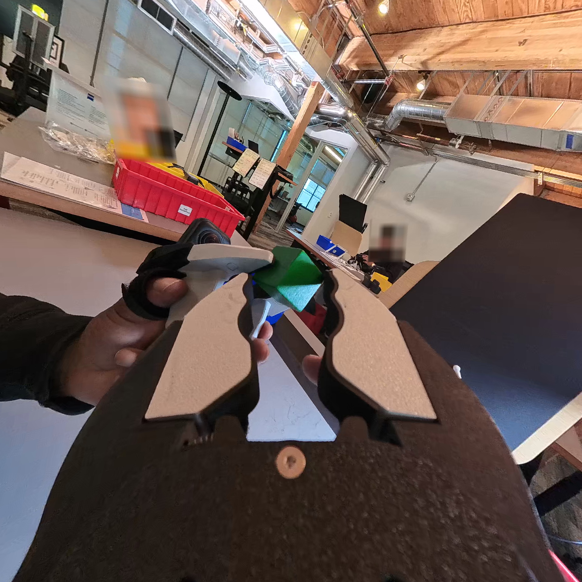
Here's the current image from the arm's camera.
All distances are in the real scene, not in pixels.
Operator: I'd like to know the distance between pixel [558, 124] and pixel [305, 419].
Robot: approximately 11.3 feet
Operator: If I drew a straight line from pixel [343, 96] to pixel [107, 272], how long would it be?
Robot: approximately 15.6 feet
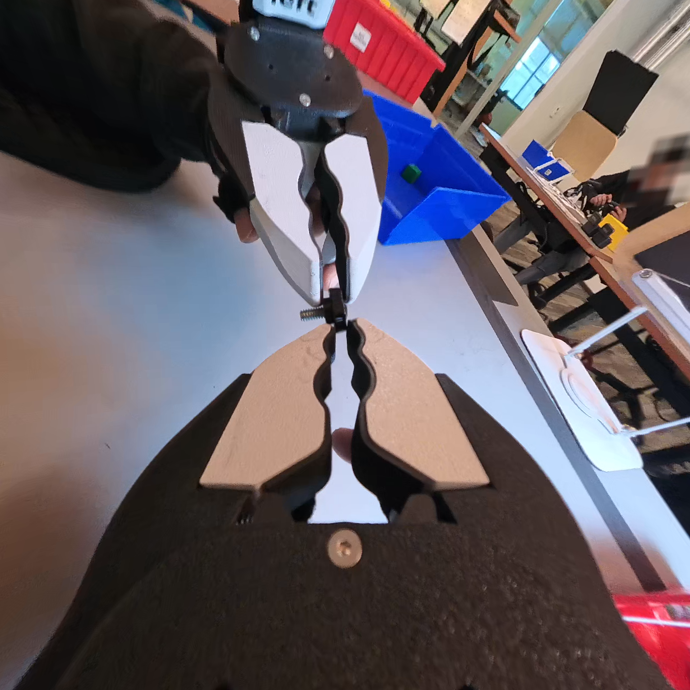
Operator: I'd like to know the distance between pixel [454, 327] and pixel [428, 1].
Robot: approximately 10.3 feet
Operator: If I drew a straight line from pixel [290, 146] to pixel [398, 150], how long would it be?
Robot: approximately 1.7 feet
